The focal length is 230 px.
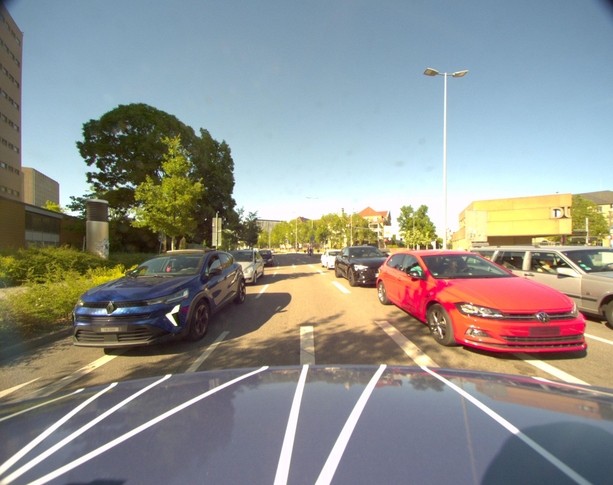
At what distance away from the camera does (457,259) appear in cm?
460

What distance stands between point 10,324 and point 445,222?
1701 cm

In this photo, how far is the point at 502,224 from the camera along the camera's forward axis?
95.7 feet

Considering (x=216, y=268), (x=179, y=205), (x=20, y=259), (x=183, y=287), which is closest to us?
(x=183, y=287)

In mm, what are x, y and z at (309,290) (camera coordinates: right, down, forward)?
(117, 1935, 9154)

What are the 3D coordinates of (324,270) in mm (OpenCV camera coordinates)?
(1297, 2131, 16977)

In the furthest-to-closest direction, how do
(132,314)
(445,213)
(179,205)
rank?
1. (445,213)
2. (179,205)
3. (132,314)

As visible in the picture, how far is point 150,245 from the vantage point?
117ft

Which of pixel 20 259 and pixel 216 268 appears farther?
pixel 20 259

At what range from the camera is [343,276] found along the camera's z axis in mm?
10119

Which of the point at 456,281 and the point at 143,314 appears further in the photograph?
the point at 456,281

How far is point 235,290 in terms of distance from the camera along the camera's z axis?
6.14 m

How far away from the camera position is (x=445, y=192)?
14.1 m

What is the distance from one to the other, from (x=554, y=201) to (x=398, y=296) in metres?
35.6

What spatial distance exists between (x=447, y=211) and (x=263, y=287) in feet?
38.9

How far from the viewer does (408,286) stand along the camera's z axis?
452cm

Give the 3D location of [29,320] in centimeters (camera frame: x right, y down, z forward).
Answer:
(-488, 137, 397)

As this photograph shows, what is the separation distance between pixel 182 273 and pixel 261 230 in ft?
91.3

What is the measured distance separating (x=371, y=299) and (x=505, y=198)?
32.5 metres

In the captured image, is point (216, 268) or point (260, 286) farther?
point (260, 286)

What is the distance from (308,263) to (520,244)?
97.2 feet

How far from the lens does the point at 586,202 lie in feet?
262

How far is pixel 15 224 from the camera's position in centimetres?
1672
